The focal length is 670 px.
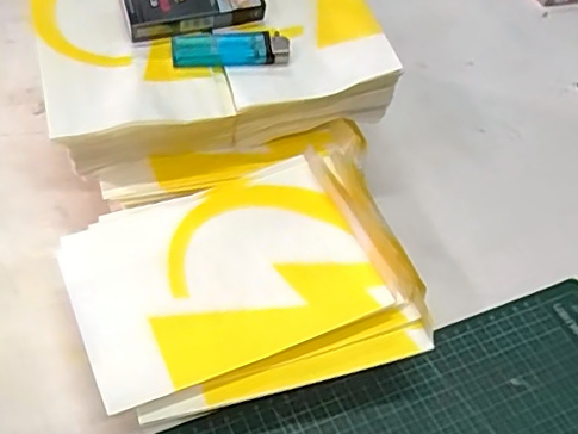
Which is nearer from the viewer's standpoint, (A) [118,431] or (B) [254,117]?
(A) [118,431]

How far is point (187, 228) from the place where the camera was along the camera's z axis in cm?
42.0

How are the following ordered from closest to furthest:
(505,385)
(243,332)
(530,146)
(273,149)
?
1. (243,332)
2. (505,385)
3. (273,149)
4. (530,146)

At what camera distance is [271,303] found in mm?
396

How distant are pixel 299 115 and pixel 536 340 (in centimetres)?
22.3

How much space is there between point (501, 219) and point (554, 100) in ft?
0.572

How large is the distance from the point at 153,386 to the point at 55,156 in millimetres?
240

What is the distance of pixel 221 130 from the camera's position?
18.47 inches

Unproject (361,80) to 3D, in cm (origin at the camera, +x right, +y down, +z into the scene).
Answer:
(4.8, -9.2, 46.1)

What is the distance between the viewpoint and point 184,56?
0.463 meters

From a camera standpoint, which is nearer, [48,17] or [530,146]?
[48,17]

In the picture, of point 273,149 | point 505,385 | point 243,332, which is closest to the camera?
point 243,332

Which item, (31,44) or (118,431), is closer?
(118,431)

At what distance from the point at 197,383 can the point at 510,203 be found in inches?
12.42

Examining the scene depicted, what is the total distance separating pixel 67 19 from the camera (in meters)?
0.460

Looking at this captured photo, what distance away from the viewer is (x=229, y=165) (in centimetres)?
47.8

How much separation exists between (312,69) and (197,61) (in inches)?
3.20

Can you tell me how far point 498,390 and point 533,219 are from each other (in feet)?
0.533

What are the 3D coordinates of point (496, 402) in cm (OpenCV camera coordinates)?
(13.0, 11.7, 44.0)

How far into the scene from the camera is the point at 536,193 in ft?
1.874

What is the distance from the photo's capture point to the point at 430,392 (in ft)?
1.433

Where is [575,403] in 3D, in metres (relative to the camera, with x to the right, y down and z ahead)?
(0.180, 0.118, 0.447)

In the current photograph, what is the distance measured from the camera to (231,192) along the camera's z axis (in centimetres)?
43.9
